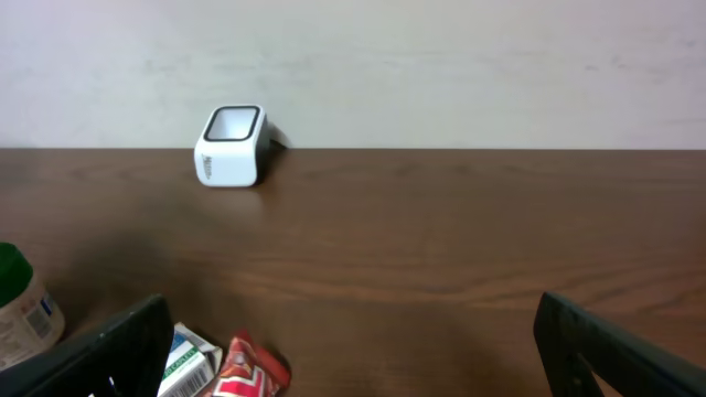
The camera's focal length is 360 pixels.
**Which of the two gets the larger horizontal pixel coordinate, the green-lidded jar or the red packet located at (x=254, y=376)?
[A] the green-lidded jar [B] the red packet**
B

**If the red packet located at (x=254, y=376) were moved to the other side of the green-lidded jar, which way would it travel in the picture, left or right?
[A] left [B] right**
A

**Cropping in from just one edge, from which edge, bottom or top, would the green-lidded jar survive longer than the red packet located at (x=254, y=376)?
[A] bottom [B] top**
A

**Dragging the box located at (x=194, y=357) to the left in the image: away from the centre or toward the centre?
[A] toward the centre [B] away from the centre**
B

